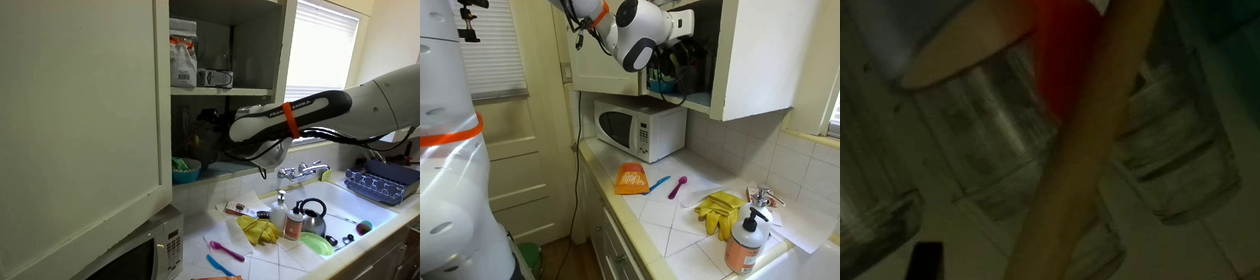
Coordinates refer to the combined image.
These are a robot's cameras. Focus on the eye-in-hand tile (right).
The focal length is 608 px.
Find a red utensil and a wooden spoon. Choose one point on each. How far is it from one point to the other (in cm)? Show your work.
Red utensil: at (1065, 40), depth ≈ 18.0 cm
Wooden spoon: at (1084, 142), depth ≈ 17.3 cm
Difference across the image ≈ 3.1 cm
Depth difference = 18.0 - 17.3 = 0.7 cm
Straight-line distance = √(difference across the image² + depth difference²) = √(3.1² + 0.7²) = 3.2 cm
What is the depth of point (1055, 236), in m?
0.17
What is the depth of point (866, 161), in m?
0.22
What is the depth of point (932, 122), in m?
0.30
